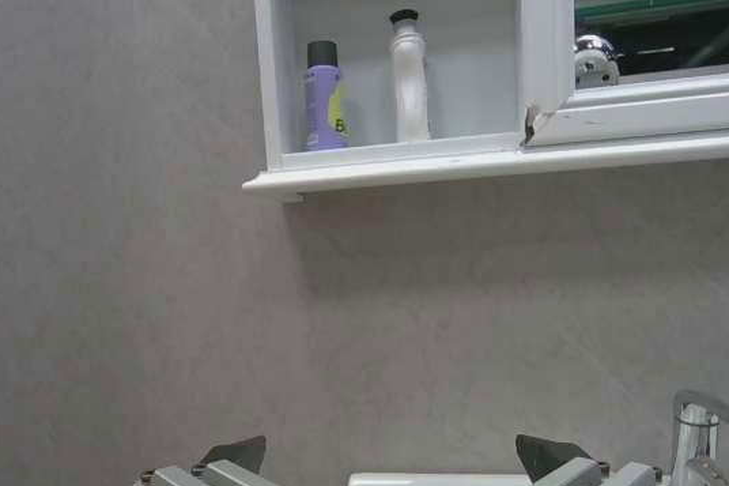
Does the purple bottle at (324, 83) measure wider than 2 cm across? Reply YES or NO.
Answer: YES
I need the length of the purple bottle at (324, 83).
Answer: Physically, the purple bottle at (324, 83) is about 11.7 cm in length.
